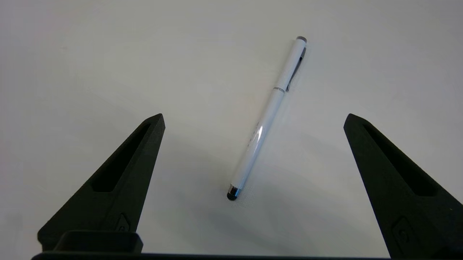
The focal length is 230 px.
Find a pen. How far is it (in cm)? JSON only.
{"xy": [265, 115], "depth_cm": 19.9}
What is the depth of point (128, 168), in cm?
8.7
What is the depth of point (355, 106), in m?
0.19
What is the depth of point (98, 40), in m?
0.23
